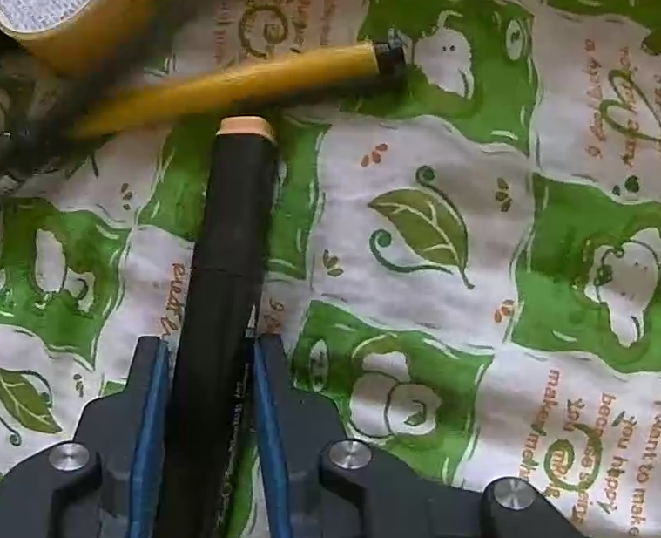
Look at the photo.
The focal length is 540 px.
[request] Any idea how far the yellow pen located at 240,92 is from the point at 655,231 (inches)? Number only.
[reply] 4.0
[request] Looking at this photo, what's the depth of the yellow pen located at 240,92 (inches)? Number only.
[reply] 4.7
[request] How far away from the viewer does the point at 586,472 sit (inches)? Number only.
[reply] 3.9
[request] Depth estimate for the point at 158,174, please. Give it in inches. Number only.
[reply] 5.0
[request] Measure how far the point at 342,60 and the point at 158,174 are from each other. Give it in inches. Number only.
[reply] 2.1
[request] What's the distance from my viewpoint to the point at 655,231 (inches)? Number only.
[reply] 4.1
[request] Tell me the distance from the camera to the point at 558,105. Give it in inches. Number only.
[reply] 4.3
